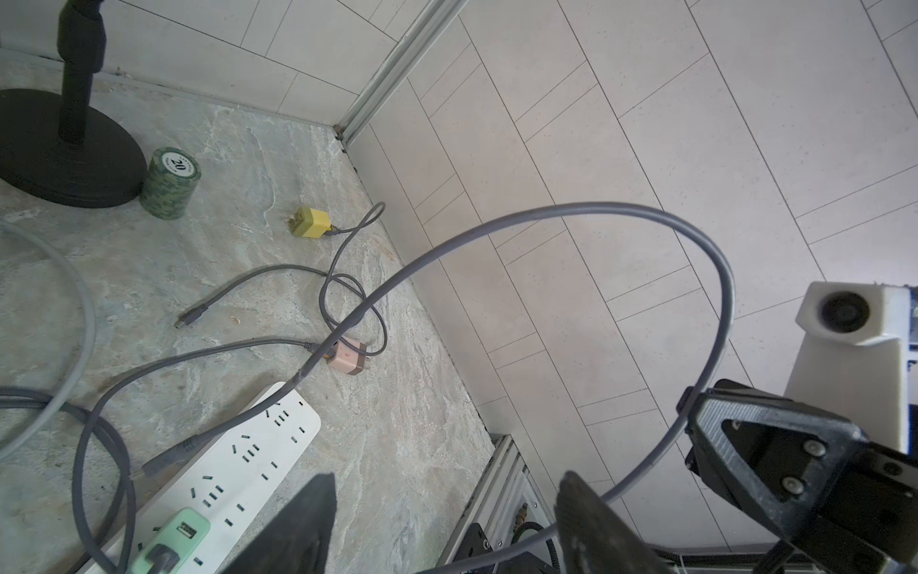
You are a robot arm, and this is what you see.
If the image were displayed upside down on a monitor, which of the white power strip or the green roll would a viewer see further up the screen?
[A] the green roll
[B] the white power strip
[B]
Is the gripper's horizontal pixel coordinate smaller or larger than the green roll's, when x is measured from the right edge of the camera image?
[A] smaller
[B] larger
[A]
